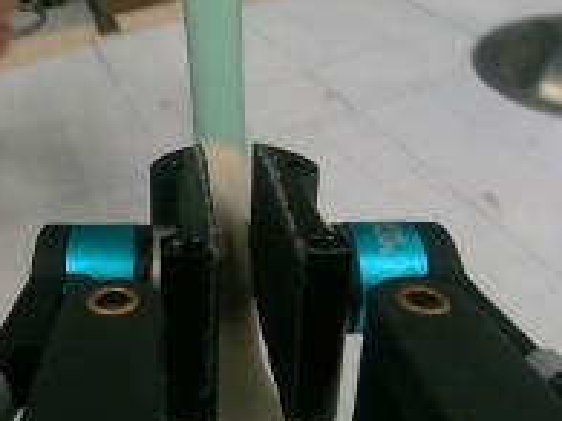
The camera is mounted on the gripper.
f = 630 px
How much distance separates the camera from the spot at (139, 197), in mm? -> It's 338 millimeters away.
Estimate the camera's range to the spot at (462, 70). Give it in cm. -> The depth is 43.6 centimeters.
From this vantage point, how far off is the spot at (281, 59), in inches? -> Around 18.1 inches.
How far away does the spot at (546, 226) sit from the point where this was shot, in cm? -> Approximately 31.7 centimeters.
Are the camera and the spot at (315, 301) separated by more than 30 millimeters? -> yes
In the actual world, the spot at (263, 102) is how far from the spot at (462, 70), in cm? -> roughly 13.2 centimeters
